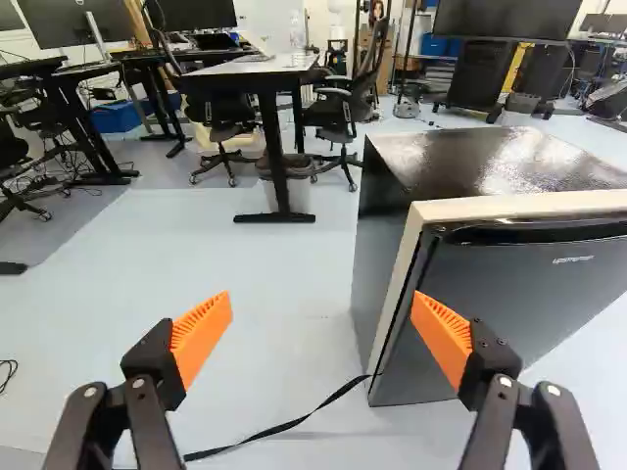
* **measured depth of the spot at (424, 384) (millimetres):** 690
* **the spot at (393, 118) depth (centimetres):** 351.6
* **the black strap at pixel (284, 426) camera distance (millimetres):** 791
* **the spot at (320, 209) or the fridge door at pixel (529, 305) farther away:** spot at (320, 209)
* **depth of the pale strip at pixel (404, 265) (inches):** 16.3
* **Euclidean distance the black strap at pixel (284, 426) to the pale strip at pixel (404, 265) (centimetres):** 74.7
